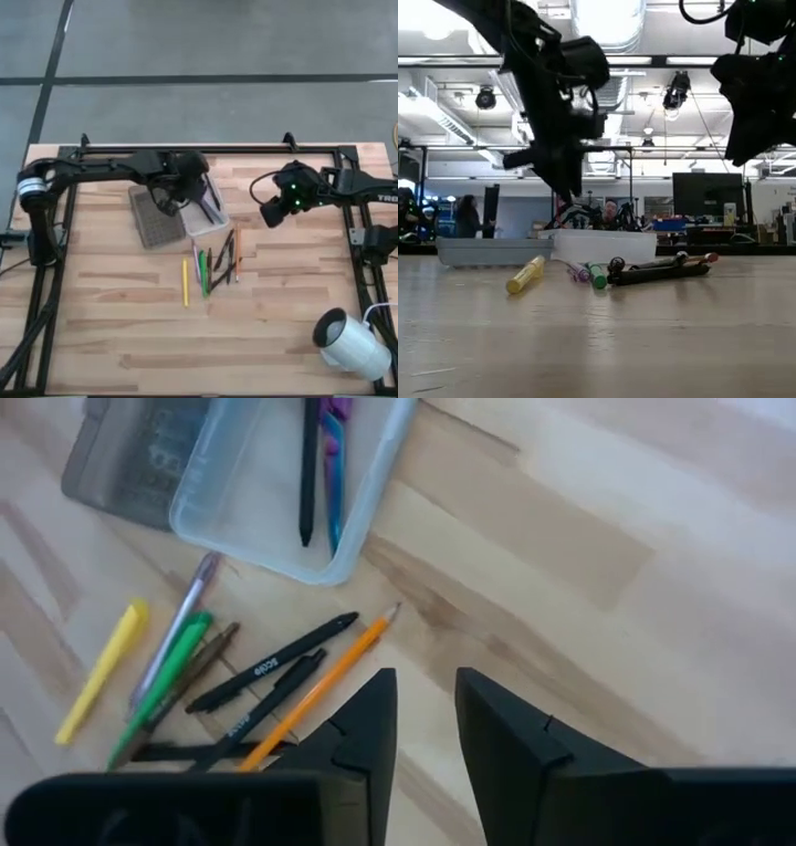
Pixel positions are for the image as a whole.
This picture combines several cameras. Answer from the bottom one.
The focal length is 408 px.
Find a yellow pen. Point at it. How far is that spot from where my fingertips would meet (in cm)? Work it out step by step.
Where the fingertips would meet: pixel (435, 690), depth ≈ 10.9 cm
Yellow pen: pixel (103, 673), depth ≈ 31.3 cm
Ahead = object depth − fingertip depth = 31.3 − 10.9 = 20.4 cm
Right of the fingertips ≈ -23.9 cm
Down from the fingertips ≈ 2.1 cm
Distance = √(ahead² + right² + down²) = √(20.4² + (-23.9)² + 2.1²) = 31.5 cm
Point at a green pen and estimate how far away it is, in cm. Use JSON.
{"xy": [168, 685], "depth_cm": 29.6}
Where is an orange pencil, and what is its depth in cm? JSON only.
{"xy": [323, 691], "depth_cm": 25.8}
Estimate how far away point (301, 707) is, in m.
0.256
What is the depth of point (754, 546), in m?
0.204
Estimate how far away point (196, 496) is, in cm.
28.7
